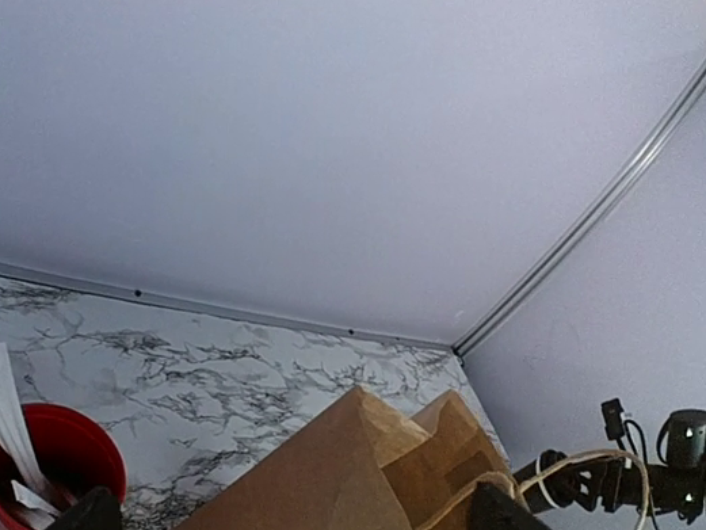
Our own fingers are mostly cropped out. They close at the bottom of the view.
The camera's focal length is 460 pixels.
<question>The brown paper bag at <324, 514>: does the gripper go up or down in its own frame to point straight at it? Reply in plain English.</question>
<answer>To aim directly at the brown paper bag at <324, 514>, the end effector must shift, in its own frame, down.</answer>
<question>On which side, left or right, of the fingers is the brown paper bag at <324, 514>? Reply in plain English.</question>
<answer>To grasp the brown paper bag at <324, 514>, the jaws have to slide right.</answer>
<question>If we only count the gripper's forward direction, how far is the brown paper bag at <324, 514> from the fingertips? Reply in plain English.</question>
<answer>The axial distance from the jaws to the brown paper bag at <324, 514> is 9.8 cm.</answer>
